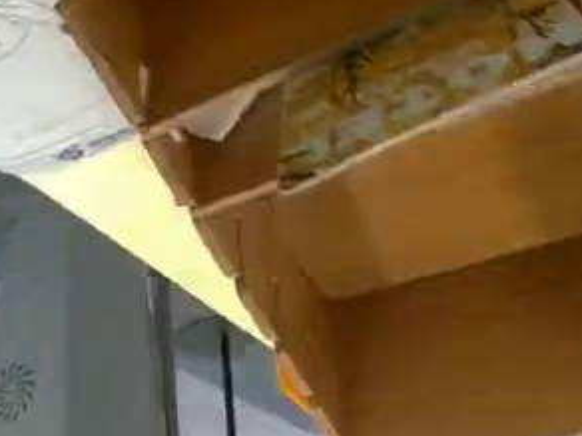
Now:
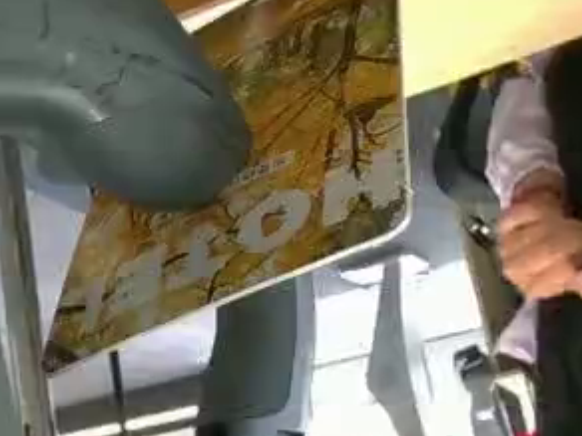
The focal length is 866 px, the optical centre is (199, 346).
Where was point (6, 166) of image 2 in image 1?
[160, 352]
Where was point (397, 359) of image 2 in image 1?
out of view
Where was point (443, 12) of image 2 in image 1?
out of view
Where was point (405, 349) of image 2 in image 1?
out of view
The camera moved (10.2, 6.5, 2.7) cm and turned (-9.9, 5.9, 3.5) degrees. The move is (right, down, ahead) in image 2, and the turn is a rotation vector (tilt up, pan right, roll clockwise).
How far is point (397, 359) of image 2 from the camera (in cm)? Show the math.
In image 1: out of view, so can't triangulate
Estimated depth ≈ 355.8 cm
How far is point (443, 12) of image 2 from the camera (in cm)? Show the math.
In image 1: out of view, so can't triangulate
Estimated depth ≈ 50.4 cm
